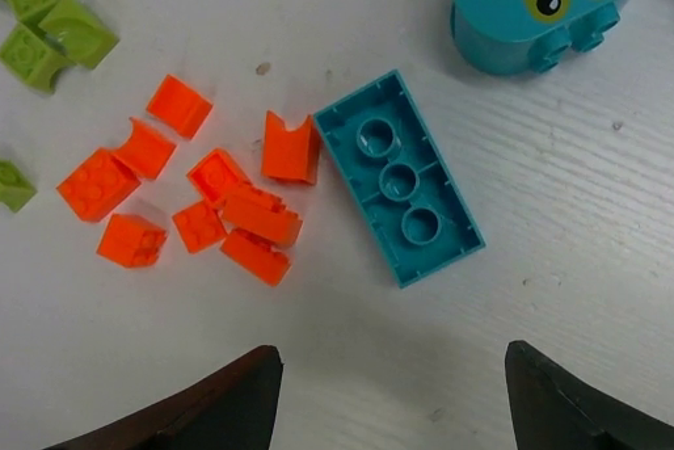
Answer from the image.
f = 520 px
Camera's view: is rightward or leftward the way to push the long teal lego at [379, 144] so it ends up touching the lime green lego at [85, 40]?
leftward

Rotate this image 180 degrees: would the long teal lego at [379, 144] then appear higher than the lime green lego at [85, 40]?
yes

Scanned at equal distance, which of the long teal lego at [379, 144] or the lime green lego at [85, 40] would fill more pixels of a time-of-flight sensor's image?
the long teal lego

If the image centre were the origin and the x-axis pointed left, would the lime green lego at [85, 40]'s x value be negative or positive?
positive

